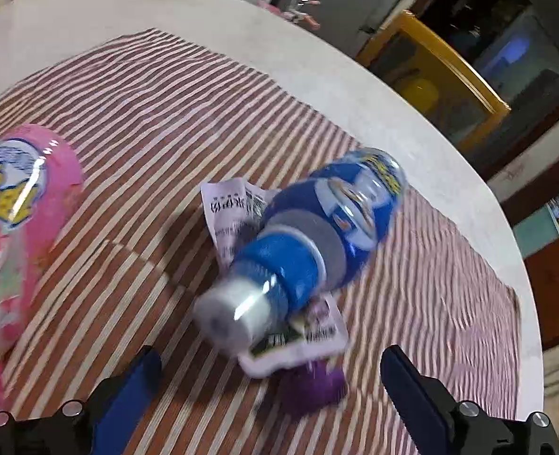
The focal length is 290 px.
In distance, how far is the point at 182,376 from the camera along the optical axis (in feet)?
0.286

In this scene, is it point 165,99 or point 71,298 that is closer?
point 71,298

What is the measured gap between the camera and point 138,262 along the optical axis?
0.102m

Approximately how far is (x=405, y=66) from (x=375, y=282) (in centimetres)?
76.3

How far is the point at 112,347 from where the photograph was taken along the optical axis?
0.266 feet

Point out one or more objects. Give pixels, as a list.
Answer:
- wrapper (232, 212)

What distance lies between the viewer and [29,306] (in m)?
0.072

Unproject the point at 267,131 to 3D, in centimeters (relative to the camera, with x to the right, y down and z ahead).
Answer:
(-0.8, -6.3, 18.5)

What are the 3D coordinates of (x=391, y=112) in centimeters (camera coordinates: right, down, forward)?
(14.9, -15.8, 35.1)

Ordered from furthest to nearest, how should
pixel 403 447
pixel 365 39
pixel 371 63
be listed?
pixel 365 39, pixel 371 63, pixel 403 447

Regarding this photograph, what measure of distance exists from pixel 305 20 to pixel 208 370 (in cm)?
143.9

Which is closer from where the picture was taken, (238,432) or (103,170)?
(238,432)

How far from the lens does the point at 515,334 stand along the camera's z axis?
236mm

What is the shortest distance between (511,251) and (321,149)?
0.401m

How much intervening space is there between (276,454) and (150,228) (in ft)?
0.338

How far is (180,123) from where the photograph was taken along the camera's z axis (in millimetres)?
154

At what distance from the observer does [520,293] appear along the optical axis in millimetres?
306

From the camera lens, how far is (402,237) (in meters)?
0.195
